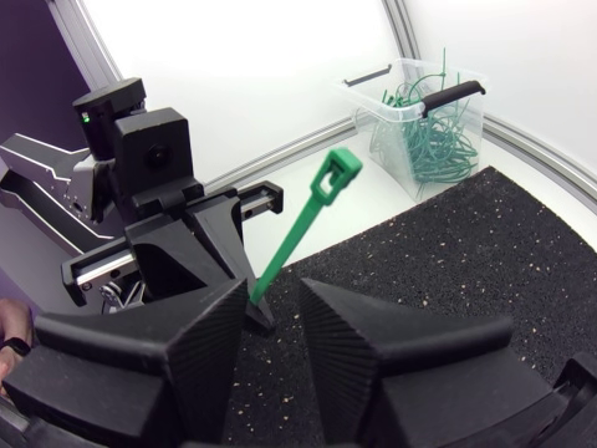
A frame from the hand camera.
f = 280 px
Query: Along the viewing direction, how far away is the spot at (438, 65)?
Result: Somewhere near 40.4 cm.
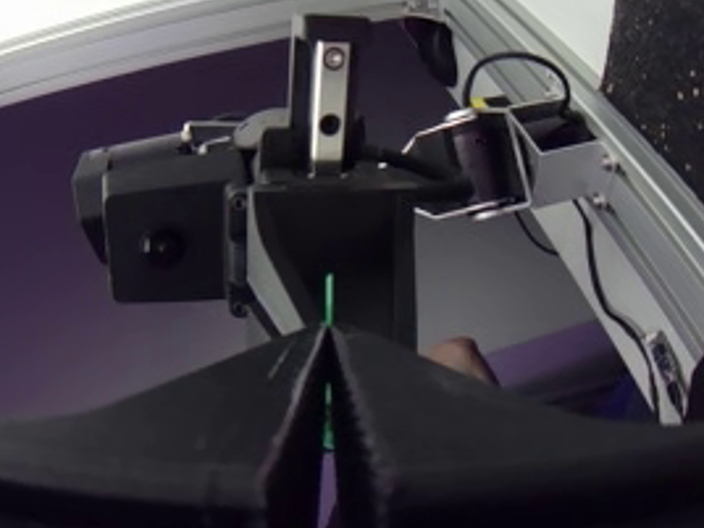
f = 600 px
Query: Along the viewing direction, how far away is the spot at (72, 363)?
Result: Somewhere near 149.5 cm.
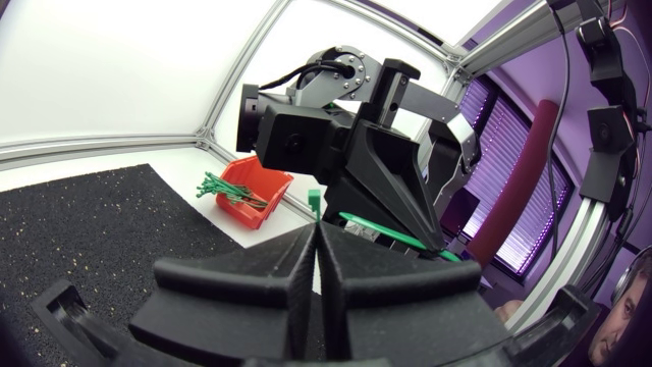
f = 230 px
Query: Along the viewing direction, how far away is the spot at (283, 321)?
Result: Somewhere near 3.5 cm.
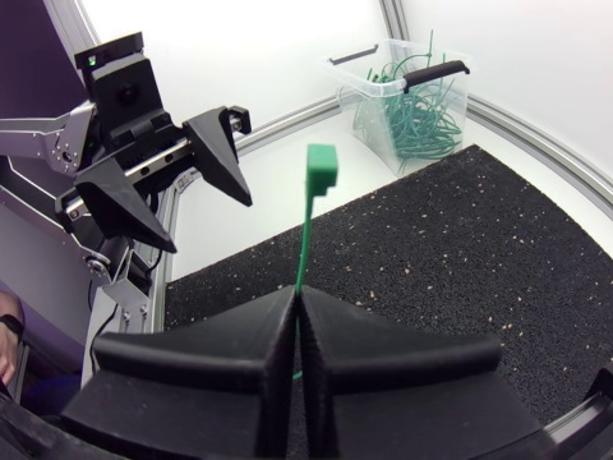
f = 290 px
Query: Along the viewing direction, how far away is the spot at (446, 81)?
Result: Somewhere near 34.9 cm.
